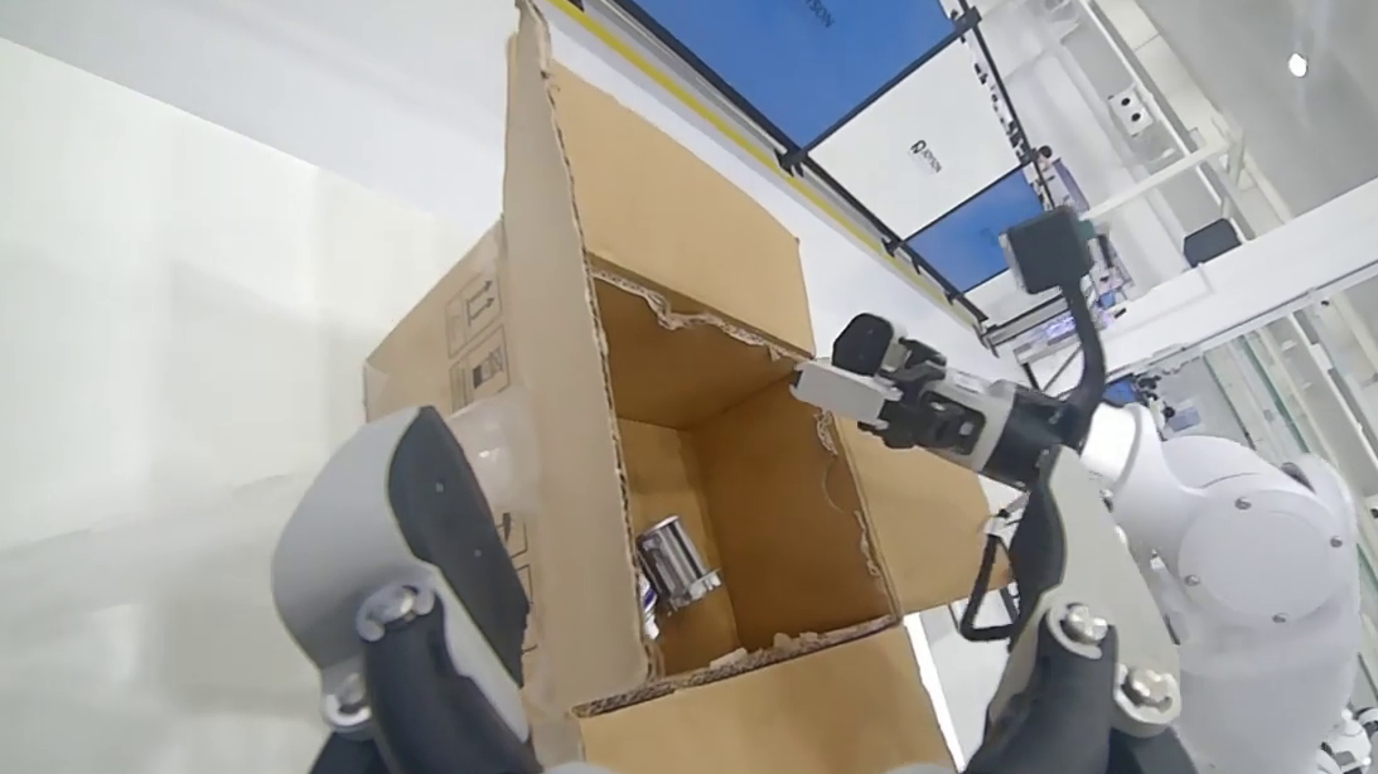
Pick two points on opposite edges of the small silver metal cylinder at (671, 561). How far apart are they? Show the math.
True size ≈ 6.6 cm
Endpoints: (651, 528), (695, 602)
Size in pixels = √((695 − 651)² + (602 − 528)²) = 86 px
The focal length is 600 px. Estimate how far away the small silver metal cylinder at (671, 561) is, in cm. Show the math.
Depth = focal length × true size ÷ size in pixels = 600 × 6.6 ÷ 86 = 46.0 cm
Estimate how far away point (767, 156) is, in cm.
300.8
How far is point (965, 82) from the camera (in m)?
2.919
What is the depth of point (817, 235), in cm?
315.5
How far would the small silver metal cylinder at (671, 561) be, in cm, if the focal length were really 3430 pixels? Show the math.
Depth = focal length × true size ÷ size in pixels = 3430 × 6.6 ÷ 86 = 263.2 cm
